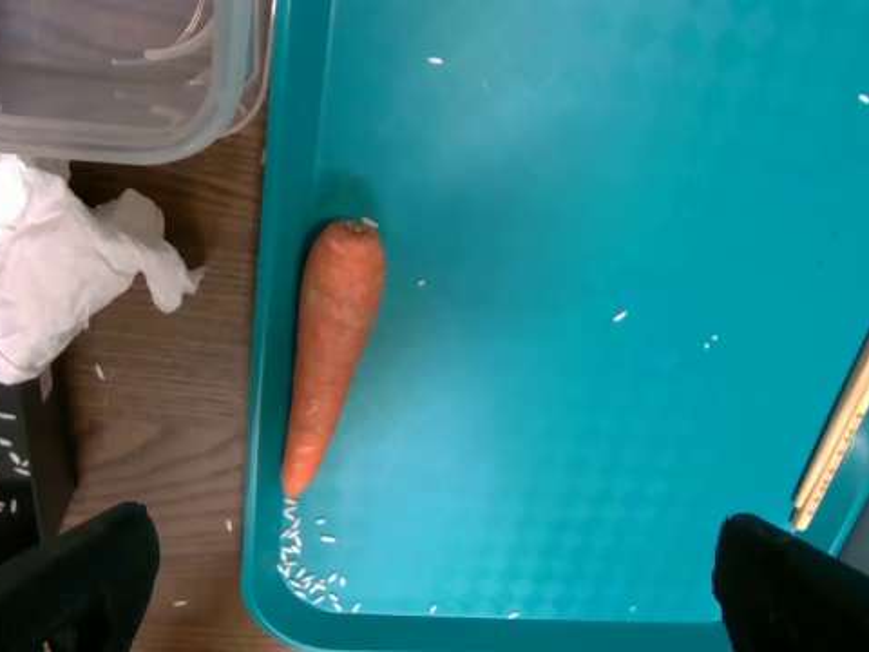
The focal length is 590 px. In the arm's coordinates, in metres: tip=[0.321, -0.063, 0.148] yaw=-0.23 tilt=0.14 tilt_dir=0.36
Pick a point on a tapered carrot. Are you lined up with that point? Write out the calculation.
Tapered carrot: pixel (346, 272)
Spot straight below the gripper: (391, 271)
Offset right in the picture ≈ -0.016 m
Offset up in the picture ≈ 0.008 m
Picture right, in the arm's axes = (cos(yaw), sin(yaw)) = (cos(-0.23), sin(-0.23)) = (0.974, -0.228)
Picture up, in the arm's axes = (-sin(yaw), cos(yaw)) = (0.228, 0.974)
Move = offset right × picture right + offset up × picture up = -0.016 × (0.974, -0.228) + 0.008 × (0.228, 0.974) = (-0.014, 0.011) m
New position = tip + move = (0.321, -0.063) + (-0.014, 0.011) = (0.307, -0.052) m
Length of the move = √((-0.014)² + 0.011²) = 0.018 m
Lined up (within 0.02 m)? 0.018 < 0.02, so yes
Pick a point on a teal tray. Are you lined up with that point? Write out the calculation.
Teal tray: pixel (643, 171)
Spot straight below the gripper: (391, 271)
Offset right in the picture ≈ 0.100 m
Offset up in the picture ≈ 0.040 m
Picture right, in the arm's axes = (cos(yaw), sin(yaw)) = (cos(-0.23), sin(-0.23)) = (0.974, -0.228)
Picture up, in the arm's axes = (-sin(yaw), cos(yaw)) = (0.228, 0.974)
Move = offset right × picture right + offset up × picture up = 0.100 × (0.974, -0.228) + 0.040 × (0.228, 0.974) = (0.107, 0.016) m
New position = tip + move = (0.321, -0.063) + (0.107, 0.016) = (0.428, -0.047) m
Length of the move = √(0.107² + 0.016²) = 0.108 m
Lined up (within 0.02 m)? 0.108 ≥ 0.02, so no
